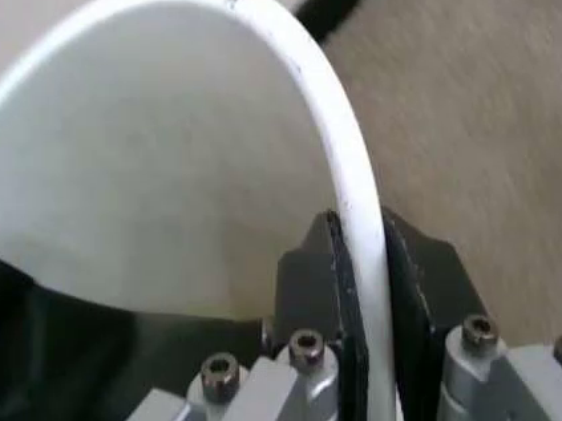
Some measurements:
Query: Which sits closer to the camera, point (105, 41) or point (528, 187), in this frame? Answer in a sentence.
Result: That's point (105, 41).
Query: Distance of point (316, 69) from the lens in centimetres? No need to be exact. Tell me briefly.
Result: Roughly 14 cm.
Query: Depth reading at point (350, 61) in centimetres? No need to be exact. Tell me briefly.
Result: Somewhere near 48 cm.
